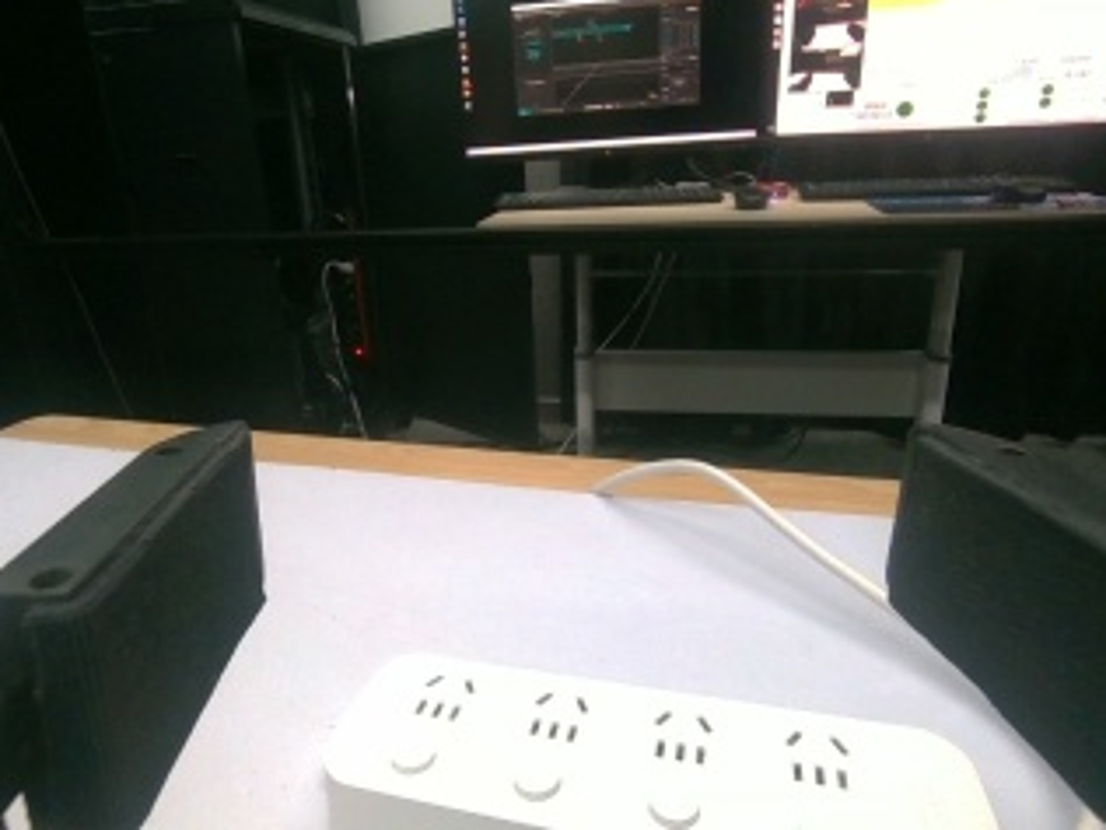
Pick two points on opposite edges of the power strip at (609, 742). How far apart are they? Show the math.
True size ≈ 20.2 cm
Endpoints: (334, 742), (946, 742)
Size in the image = 946 - 334 = 612 px
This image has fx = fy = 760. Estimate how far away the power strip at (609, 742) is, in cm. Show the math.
Depth = focal length · true size / size in the image = 760 · 20.2 / 612 = 25.1 cm
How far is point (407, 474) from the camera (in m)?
0.558
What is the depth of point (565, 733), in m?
0.257
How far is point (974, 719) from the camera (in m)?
0.296
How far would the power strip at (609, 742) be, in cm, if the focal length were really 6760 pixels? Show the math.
Depth = focal length · true size / size in the image = 6760 · 20.2 / 612 = 223.1 cm
